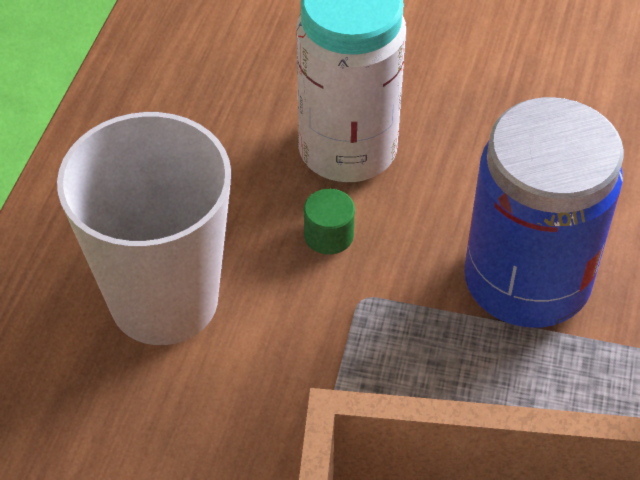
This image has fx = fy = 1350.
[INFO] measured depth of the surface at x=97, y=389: 72.4 cm
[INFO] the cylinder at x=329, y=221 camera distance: 75.9 cm
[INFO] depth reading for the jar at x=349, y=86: 73.6 cm
